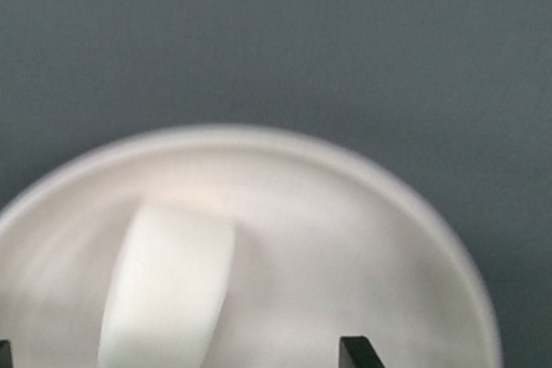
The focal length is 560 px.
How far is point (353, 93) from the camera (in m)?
0.199
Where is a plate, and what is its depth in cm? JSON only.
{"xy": [424, 244], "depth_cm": 19.1}
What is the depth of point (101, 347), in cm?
19.5
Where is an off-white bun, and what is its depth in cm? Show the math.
Pixel: (166, 295)
Endpoints: (110, 280), (221, 309)
Apparent size = √((221 - 110)² + (309 - 280)²) = 115 px
True size ≈ 3.9 cm
Distance = focal length × true size / apparent size = 560 × 3.9 / 115 = 19.0 cm
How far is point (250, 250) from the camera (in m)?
0.204
